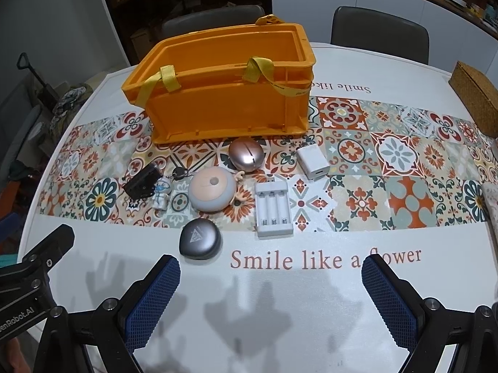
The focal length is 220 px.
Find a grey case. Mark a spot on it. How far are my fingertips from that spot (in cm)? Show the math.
Where the fingertips would meet: at (272, 255), depth ≈ 12.9 cm
Grey case: at (199, 241), depth ≈ 26.8 cm
Forward = object depth - fingertip depth = 26.8 - 12.9 = 13.9 cm
Right of the fingertips ≈ -9.1 cm
Down from the fingertips ≈ 2.4 cm
Distance = √(forward² + right² + down²) = √(13.9² + (-9.1)² + 2.4²) = 16.8 cm
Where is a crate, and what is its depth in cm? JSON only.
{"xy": [227, 97], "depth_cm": 30.1}
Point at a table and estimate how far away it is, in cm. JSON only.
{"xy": [303, 306], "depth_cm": 25.1}
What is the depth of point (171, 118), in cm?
33.8
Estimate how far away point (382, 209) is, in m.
0.31
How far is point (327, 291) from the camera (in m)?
0.26
